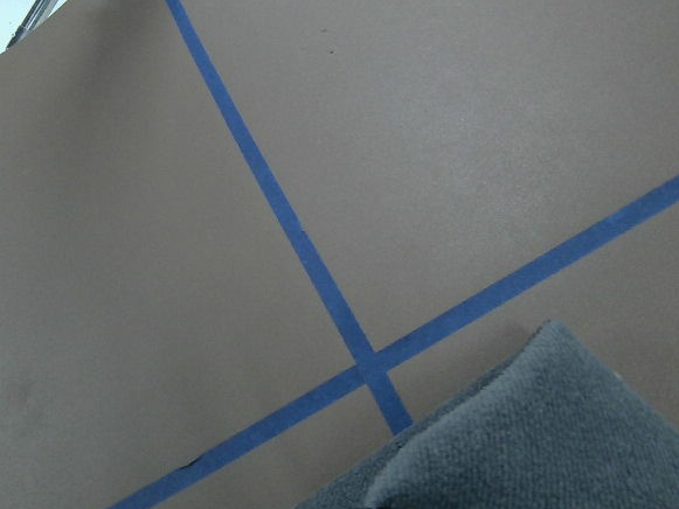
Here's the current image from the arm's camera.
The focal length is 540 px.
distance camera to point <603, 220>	24.2 cm
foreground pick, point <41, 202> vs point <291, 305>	Point <291, 305>
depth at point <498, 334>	23.5 cm
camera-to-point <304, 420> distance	24.5 cm
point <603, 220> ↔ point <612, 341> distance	5.5 cm
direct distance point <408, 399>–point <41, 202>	28.1 cm
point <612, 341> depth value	22.0 cm
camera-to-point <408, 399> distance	23.5 cm
